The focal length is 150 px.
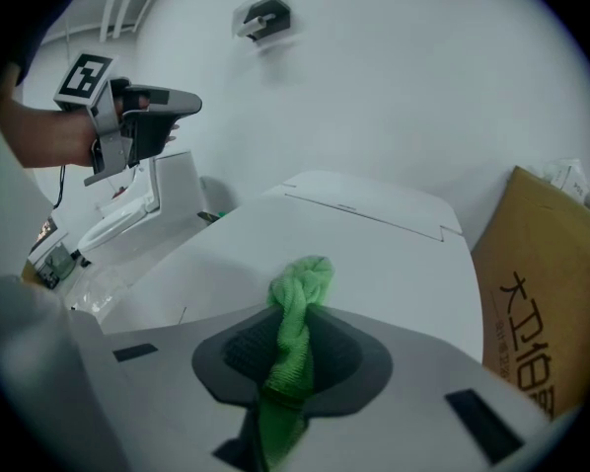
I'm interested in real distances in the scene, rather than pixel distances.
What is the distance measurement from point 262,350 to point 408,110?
601 millimetres

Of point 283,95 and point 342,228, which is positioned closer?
point 342,228

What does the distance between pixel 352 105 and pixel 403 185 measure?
312mm

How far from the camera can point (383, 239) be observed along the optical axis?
7.90 inches

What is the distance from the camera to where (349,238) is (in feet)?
0.682

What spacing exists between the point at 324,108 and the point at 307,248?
0.504 m

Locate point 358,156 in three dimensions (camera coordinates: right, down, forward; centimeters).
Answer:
(22.0, -27.1, 45.2)

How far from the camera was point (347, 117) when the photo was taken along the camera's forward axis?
1.285ft

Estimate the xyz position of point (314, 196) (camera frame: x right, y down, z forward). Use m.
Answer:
(0.041, -0.083, 0.312)

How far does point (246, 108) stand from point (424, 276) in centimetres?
83.0

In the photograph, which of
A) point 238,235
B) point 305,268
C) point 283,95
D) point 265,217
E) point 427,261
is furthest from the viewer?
point 283,95

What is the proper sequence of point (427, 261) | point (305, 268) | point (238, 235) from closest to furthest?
point (305, 268) < point (427, 261) < point (238, 235)

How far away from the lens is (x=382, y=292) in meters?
0.140

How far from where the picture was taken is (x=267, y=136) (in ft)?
1.875

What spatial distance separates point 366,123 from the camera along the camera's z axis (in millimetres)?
379

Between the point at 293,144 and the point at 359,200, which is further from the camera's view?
the point at 293,144

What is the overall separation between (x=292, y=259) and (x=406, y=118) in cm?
51.9

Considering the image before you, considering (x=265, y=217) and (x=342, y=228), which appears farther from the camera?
(x=265, y=217)

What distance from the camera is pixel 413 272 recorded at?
0.504 ft

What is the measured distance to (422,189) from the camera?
397 mm

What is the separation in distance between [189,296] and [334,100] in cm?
61.9

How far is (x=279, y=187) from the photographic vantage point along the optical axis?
14.48 inches

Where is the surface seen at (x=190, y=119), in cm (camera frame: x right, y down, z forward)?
(-71.6, -78.7, 73.2)
